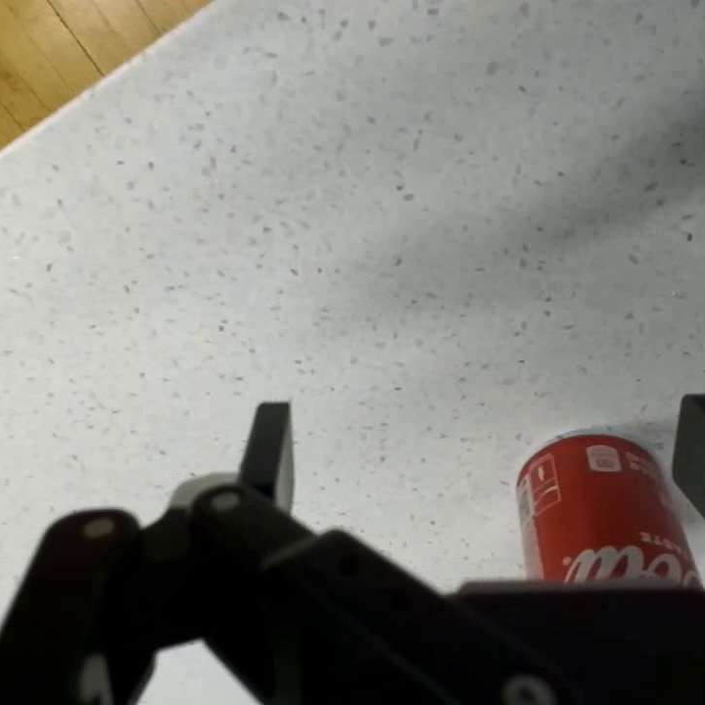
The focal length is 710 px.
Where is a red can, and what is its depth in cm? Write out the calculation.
Position in the image: (601, 527)
Edge pixels: (518, 504), (674, 510)
Size in the image = sqrt((674 - 518)^2 + (510 - 504)^2) = 156 px
Real size ≈ 5.4 cm
Depth = focal length * real size / size in the image = 710 * 5.4 / 156 = 24.6 cm
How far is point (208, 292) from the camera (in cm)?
26.0
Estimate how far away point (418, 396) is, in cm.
27.6
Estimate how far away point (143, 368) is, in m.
0.284
